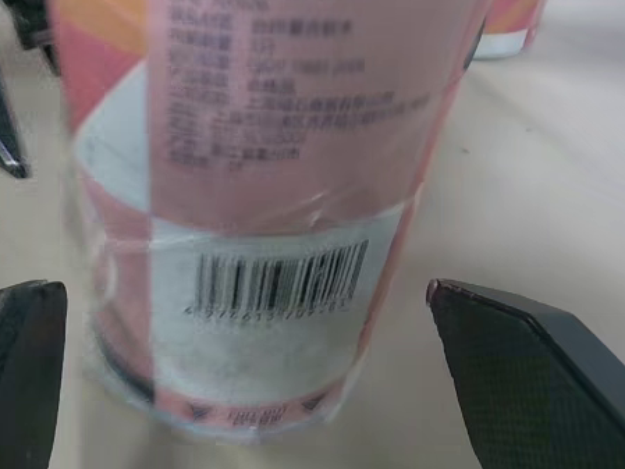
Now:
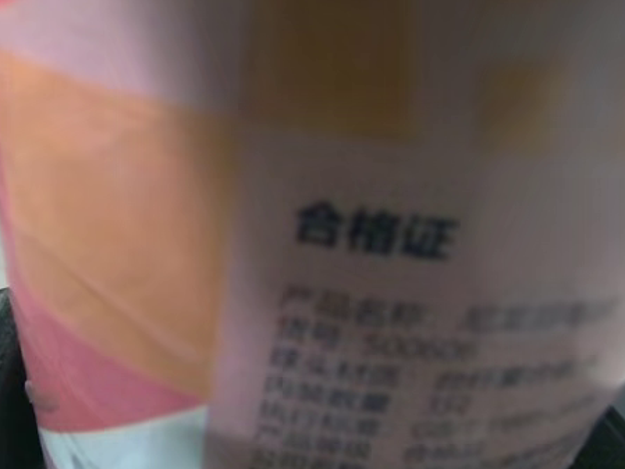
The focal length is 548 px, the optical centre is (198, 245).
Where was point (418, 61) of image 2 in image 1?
out of view
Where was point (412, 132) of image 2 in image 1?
out of view
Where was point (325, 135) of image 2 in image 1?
out of view
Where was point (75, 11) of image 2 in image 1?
out of view
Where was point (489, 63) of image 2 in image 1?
out of view
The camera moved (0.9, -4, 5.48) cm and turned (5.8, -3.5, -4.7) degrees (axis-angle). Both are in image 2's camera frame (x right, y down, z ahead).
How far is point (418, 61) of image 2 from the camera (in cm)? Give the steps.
In image 1: out of view, so can't triangulate
Estimated depth: about 3.9 cm
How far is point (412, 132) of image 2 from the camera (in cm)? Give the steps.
In image 1: out of view, so can't triangulate
Estimated depth: about 4.1 cm
